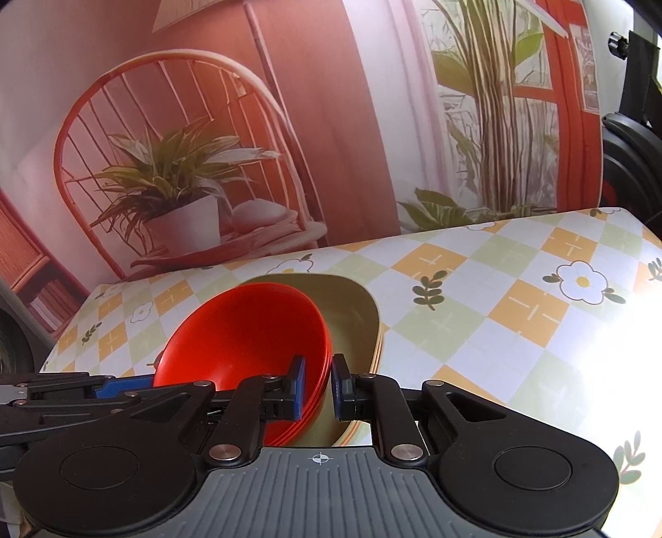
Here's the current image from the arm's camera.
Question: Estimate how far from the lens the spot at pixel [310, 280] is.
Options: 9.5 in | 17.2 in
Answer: 9.5 in

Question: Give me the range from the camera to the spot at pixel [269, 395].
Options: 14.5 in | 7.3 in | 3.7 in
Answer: 3.7 in

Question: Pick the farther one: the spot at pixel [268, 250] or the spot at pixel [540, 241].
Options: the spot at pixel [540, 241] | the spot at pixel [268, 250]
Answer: the spot at pixel [268, 250]

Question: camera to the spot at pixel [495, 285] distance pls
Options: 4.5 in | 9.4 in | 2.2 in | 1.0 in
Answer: 9.4 in

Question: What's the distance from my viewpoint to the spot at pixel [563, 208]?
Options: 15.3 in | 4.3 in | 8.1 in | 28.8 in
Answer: 15.3 in

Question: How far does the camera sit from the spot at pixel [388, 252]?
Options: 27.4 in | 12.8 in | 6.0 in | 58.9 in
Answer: 12.8 in

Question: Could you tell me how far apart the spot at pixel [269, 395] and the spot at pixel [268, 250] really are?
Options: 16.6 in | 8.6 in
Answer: 16.6 in

